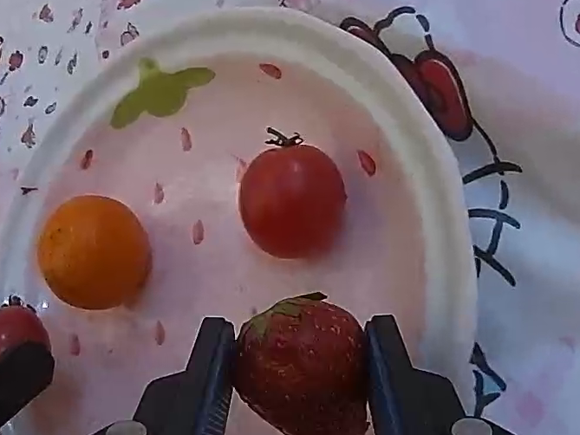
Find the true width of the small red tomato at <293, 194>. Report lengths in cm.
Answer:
About 3.2 centimetres.
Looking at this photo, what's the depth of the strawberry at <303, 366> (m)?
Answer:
About 0.104 metres from the camera.
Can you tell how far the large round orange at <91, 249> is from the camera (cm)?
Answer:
About 17.7 centimetres.
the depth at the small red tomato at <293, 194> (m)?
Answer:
It's about 0.151 metres away.
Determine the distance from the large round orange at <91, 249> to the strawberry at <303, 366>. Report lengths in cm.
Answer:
It's about 10.4 centimetres.
